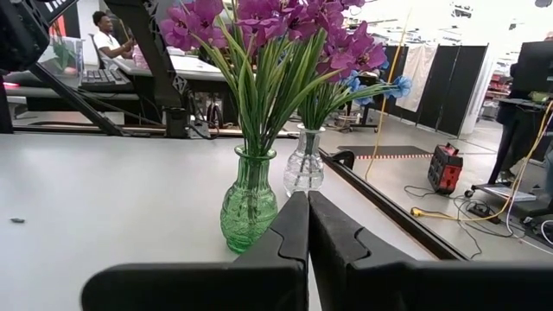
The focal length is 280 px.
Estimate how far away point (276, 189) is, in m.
0.540
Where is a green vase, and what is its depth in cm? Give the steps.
Location: (248, 211)
Edge pixels: (225, 195), (277, 206)
Span in the image = √((277 - 225)² + (206 - 195)²) = 53 px
Real span ≈ 7.0 cm
Depth = focal length × real span / span in the image = 280 × 7.0 / 53 = 37.0 cm
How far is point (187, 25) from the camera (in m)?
0.270
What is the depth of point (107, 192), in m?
0.446
